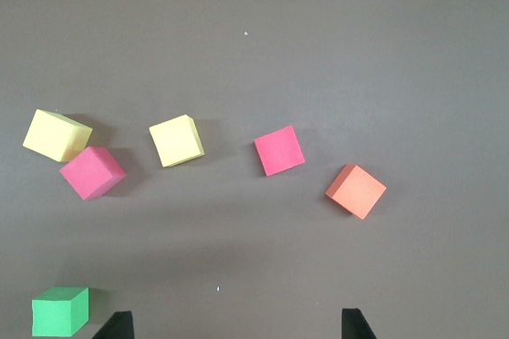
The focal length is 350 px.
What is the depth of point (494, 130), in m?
0.59
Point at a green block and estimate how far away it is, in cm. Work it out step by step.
Position in the image: (61, 309)
Opposite edges: (60, 287), (60, 336)
Apparent span = 336 - 287 = 49 px
Actual span ≈ 8.0 cm
Distance from the camera = focal length * actual span / apparent span = 350 * 8.0 / 49 = 57.1 cm
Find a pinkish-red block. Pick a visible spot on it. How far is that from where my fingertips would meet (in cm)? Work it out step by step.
Where the fingertips would meet: at (238, 315), depth ≈ 16.4 cm
Pinkish-red block: at (93, 171), depth ≈ 53.6 cm
Forward = object depth - fingertip depth = 53.6 - 16.4 = 37.2 cm
Right of the fingertips ≈ -24.5 cm
Down from the fingertips ≈ -8.4 cm
Total distance = sqrt(forward^2 + right^2 + down^2) = sqrt(37.2^2 + (-24.5)^2 + (-8.4)^2) = 45.3 cm
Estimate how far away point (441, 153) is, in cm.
59.0
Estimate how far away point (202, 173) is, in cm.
59.3
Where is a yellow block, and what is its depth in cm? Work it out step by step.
Position in the image: (55, 136)
Opposite edges: (48, 156), (65, 118)
Apparent span = sqrt((65 - 48)^2 + (156 - 118)^2) = 42 px
Actual span ≈ 6.4 cm
Distance from the camera = focal length * actual span / apparent span = 350 * 6.4 / 42 = 53.3 cm
